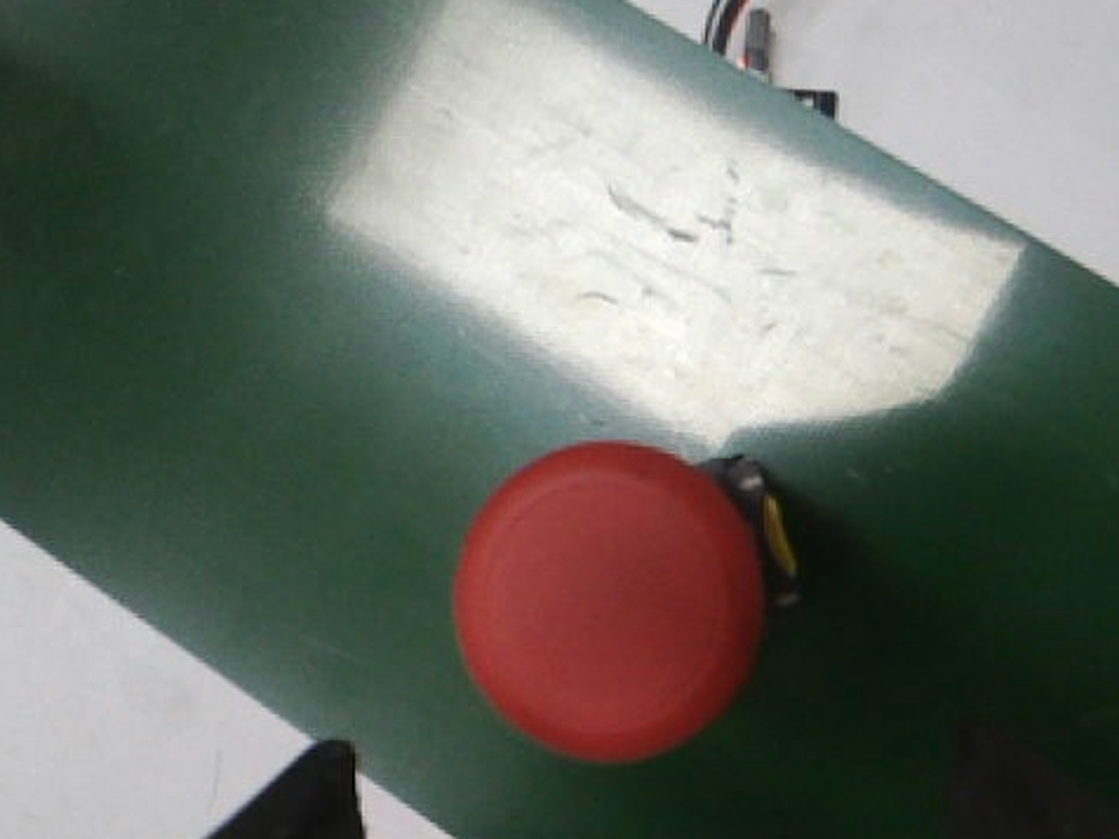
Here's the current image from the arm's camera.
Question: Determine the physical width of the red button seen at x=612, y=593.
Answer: approximately 3.6 cm

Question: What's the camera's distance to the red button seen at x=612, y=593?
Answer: approximately 13.3 cm

